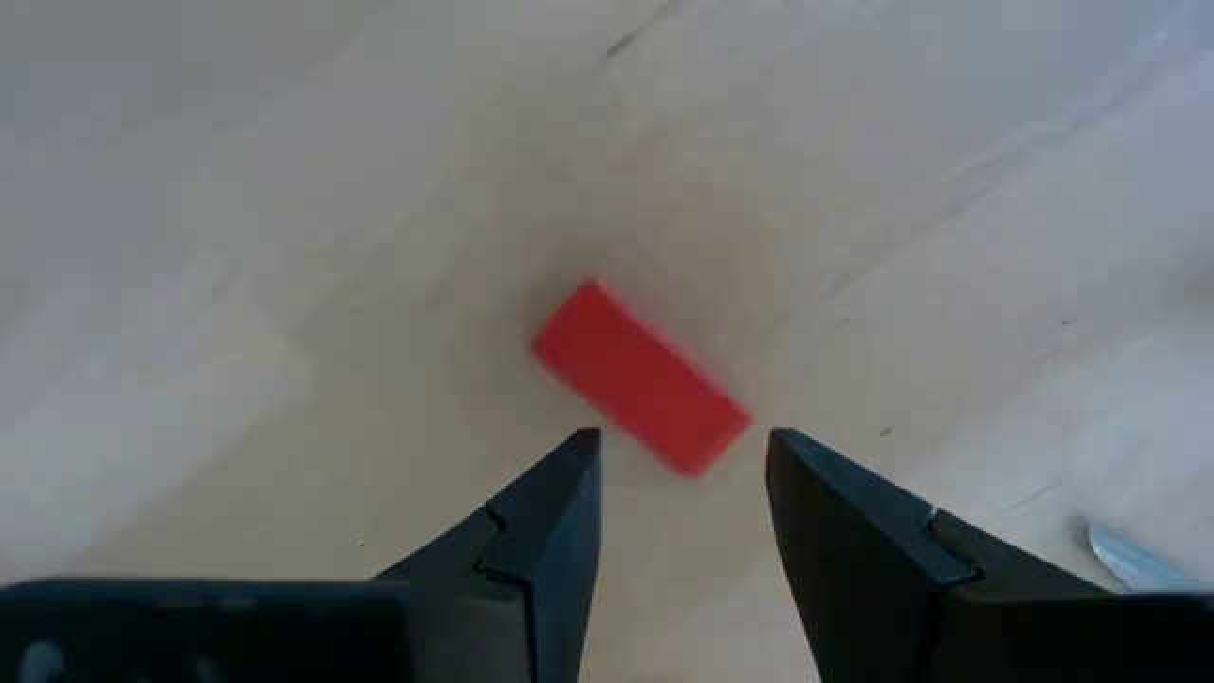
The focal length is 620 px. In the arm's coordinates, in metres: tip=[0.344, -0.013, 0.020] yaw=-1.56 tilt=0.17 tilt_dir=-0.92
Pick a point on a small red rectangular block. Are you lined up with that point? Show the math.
Small red rectangular block: at (638, 380)
Where the gripper would land: (647, 415)
Error right in the picture ≈ -0.002 m
Error up in the picture ≈ 0.008 m
Picture right, in the arm's axes = (cos(yaw), sin(yaw)) = (cos(-1.56), sin(-1.56)) = (0.011, -1.000)
Picture up, in the arm's axes = (-sin(yaw), cos(yaw)) = (1.000, 0.011)
Move = error right * picture right + error up * picture up = -0.002 * (0.011, -1.000) + 0.008 * (1.000, 0.011) = (0.008, 0.002) m
New position = tip + move = (0.344, -0.013) + (0.008, 0.002) = (0.352, -0.011) m
Distance to move = sqrt(0.008^2 + 0.002^2) = 0.008 m
Lined up (within 0.02 m)? 0.008 < 0.02, so yes
